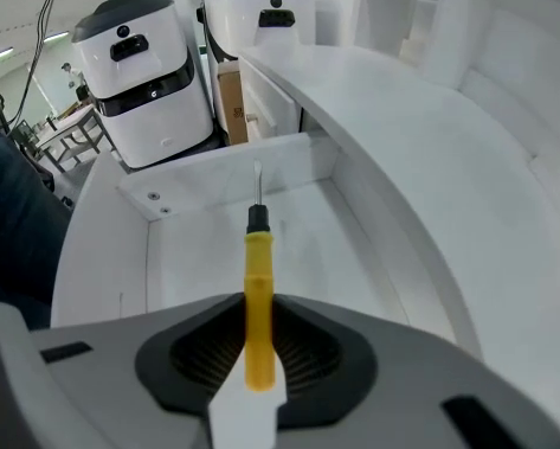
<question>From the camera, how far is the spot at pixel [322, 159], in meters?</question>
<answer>0.238</answer>
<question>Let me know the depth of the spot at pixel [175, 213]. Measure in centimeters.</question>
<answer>23.5</answer>
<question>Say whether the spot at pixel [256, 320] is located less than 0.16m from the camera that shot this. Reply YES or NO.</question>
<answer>YES</answer>
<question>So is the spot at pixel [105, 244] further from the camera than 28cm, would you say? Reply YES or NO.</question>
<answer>NO</answer>
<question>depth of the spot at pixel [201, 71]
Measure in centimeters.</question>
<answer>76.8</answer>
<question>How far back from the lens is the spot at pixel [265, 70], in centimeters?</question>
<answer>22.7</answer>
